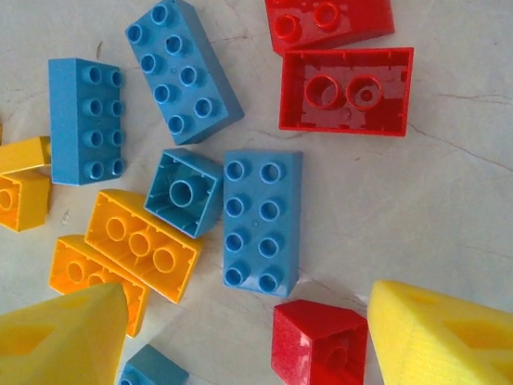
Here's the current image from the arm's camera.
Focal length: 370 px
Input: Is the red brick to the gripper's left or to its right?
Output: right
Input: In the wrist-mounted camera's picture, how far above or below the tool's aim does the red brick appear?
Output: down by 2.2 inches
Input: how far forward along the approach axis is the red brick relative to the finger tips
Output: 1.2 inches
